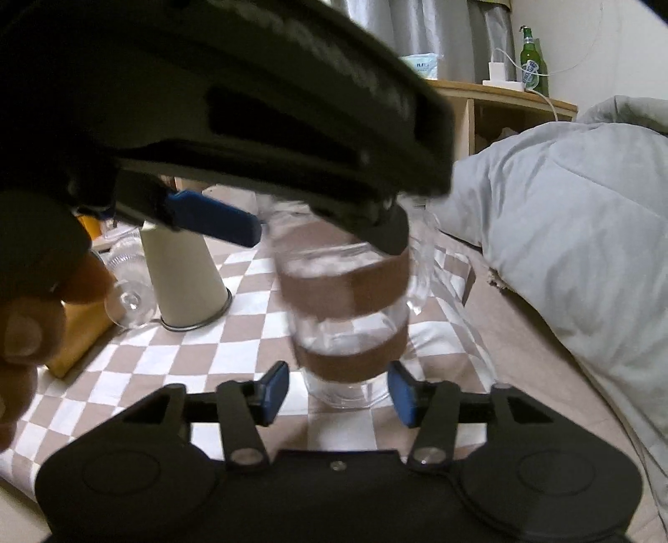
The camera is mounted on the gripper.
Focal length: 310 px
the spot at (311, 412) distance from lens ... 19.0cm
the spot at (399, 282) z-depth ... 15.3cm
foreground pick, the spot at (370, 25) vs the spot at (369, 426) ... The spot at (369, 426)
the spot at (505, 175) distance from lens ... 42.2cm
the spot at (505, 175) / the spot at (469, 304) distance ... 21.8cm
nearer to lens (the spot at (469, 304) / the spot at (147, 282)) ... The spot at (147, 282)
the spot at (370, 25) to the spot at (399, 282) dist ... 101.1cm
